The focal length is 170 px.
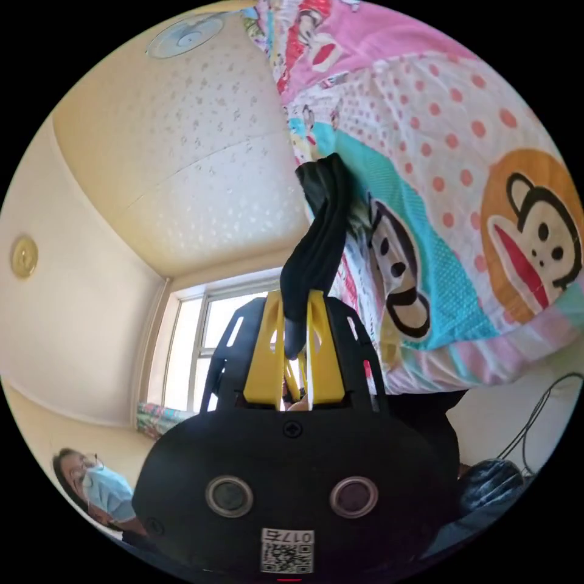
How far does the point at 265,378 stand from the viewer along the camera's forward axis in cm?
6.6

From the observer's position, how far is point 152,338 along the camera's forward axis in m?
1.755

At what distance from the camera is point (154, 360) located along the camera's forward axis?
5.476 feet

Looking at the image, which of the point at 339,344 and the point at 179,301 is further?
the point at 179,301

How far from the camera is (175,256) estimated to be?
1.894 metres

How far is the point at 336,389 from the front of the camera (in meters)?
0.061

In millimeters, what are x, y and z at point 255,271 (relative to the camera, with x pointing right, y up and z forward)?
(-412, 312, 1917)

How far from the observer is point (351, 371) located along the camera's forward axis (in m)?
0.067

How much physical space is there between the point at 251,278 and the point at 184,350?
1.255 meters

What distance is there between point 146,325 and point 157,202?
1575 mm

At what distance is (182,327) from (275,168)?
218.0 centimetres

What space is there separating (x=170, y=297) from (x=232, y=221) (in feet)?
4.789

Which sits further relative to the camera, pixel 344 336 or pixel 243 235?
pixel 243 235

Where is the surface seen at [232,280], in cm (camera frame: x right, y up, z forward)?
(-71.6, 21.2, 199.3)

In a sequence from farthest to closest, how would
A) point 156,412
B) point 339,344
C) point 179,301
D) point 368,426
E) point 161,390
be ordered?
1. point 179,301
2. point 161,390
3. point 156,412
4. point 339,344
5. point 368,426

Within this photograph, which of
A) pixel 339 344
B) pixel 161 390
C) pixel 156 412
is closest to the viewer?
pixel 339 344

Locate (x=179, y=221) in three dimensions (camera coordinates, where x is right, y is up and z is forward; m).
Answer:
(-1.203, 0.817, 1.489)

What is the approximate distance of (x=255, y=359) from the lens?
7.3 cm

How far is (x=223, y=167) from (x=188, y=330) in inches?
75.06

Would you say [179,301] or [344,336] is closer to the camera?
[344,336]

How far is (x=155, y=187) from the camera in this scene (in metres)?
1.099

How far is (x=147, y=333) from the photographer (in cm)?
175.3

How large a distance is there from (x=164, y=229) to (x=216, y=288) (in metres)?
0.984
